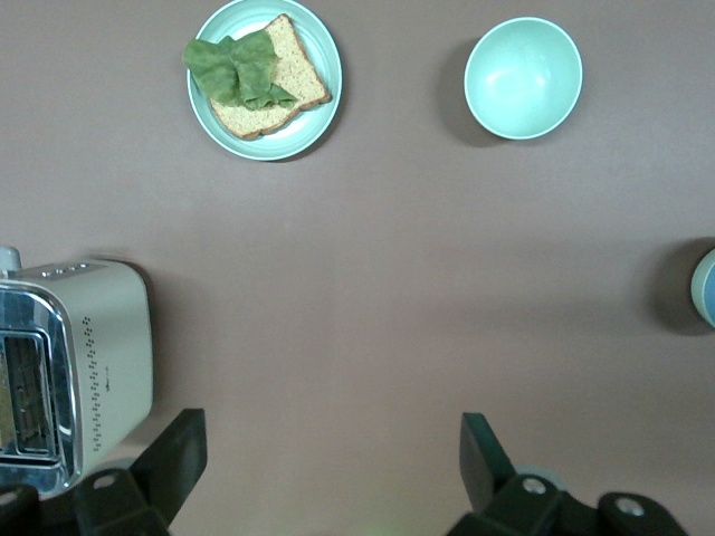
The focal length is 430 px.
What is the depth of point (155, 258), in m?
0.618
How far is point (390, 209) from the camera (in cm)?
58.8
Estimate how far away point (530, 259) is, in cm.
58.8
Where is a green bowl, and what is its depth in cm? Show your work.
Pixel: (525, 69)
Edges: (465, 78), (581, 78)
Apparent size = 581 - 465 = 116 px
Physical size ≈ 13.1 cm
Distance from the camera = focal length × physical size / apparent size = 430 × 13.1 / 116 = 48.6 cm
